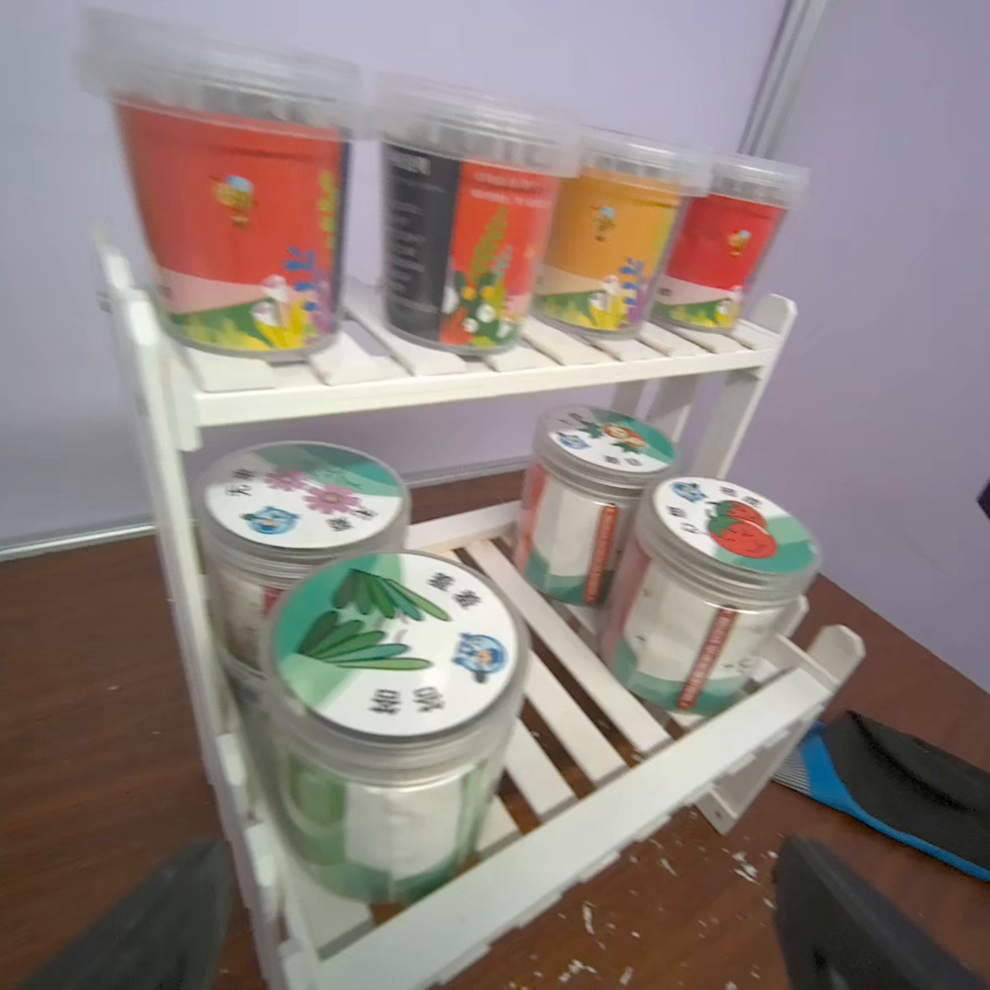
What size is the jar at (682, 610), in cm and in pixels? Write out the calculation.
Physical size ≈ 11.0 cm
Edge pixels: (632, 691), (755, 494)
Apparent size = √((755 - 632)² + (691 - 494)²) = 232 px
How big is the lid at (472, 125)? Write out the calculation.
Physical size ≈ 6.1 cm
Edge pixels: (375, 104), (578, 148)
Apparent size = √((578 - 375)² + (148 - 104)²) = 208 px
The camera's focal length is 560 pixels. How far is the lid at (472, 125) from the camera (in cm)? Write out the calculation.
Depth = focal length × physical size / apparent size = 560 × 6.1 / 208 = 16.4 cm
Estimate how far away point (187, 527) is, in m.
0.169
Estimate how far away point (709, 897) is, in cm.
34.7
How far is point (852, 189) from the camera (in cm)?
60.4
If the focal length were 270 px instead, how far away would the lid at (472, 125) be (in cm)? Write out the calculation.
Depth = focal length × physical size / apparent size = 270 × 6.1 / 208 = 7.9 cm
